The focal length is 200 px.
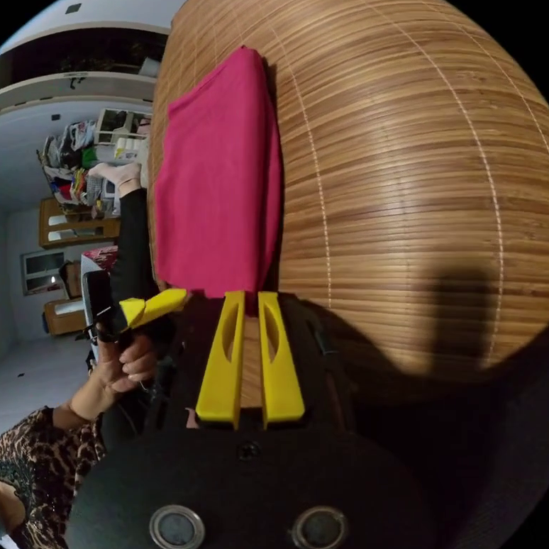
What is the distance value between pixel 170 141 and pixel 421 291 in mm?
449

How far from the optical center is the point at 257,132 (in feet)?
0.589

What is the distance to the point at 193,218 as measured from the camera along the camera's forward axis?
289mm

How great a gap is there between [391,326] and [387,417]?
0.091 m

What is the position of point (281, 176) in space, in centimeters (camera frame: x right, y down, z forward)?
(1.0, -10.2, 19.7)

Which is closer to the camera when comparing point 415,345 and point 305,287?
point 415,345

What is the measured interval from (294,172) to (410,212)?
113mm

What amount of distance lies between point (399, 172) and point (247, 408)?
36.4 centimetres

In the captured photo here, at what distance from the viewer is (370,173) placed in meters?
0.142

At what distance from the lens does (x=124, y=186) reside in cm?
67.6

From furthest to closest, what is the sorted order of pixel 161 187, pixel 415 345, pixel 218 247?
pixel 161 187 → pixel 218 247 → pixel 415 345

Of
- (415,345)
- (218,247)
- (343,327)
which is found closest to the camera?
(415,345)

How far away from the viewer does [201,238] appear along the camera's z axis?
278 millimetres

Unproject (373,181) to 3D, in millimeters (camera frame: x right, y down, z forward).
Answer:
(79, -75, 141)

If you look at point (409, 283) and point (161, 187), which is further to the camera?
point (161, 187)

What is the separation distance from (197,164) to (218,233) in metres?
0.124

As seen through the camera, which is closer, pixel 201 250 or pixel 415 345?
pixel 415 345

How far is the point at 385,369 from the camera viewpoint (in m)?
0.144

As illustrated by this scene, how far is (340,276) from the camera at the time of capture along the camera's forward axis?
0.169 meters

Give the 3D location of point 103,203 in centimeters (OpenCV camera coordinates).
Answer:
(-229.2, -107.5, 201.3)

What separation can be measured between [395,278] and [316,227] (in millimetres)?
81

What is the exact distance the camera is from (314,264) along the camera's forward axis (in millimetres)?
185

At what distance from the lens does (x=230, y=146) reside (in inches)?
8.36
